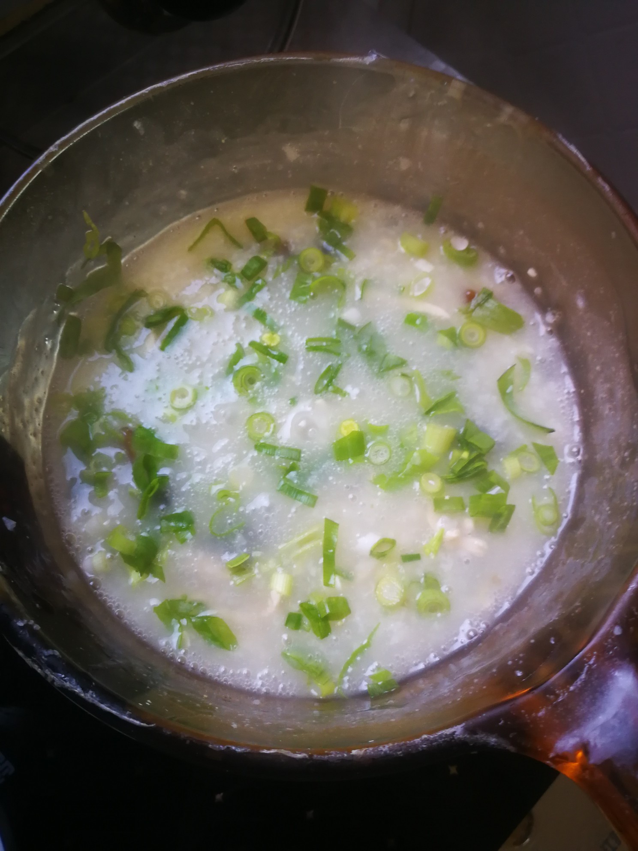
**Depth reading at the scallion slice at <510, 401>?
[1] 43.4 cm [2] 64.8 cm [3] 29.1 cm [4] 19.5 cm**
3

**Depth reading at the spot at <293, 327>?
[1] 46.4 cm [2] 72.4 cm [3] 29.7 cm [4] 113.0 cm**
3

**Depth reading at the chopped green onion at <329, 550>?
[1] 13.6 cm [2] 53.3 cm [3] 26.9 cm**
3

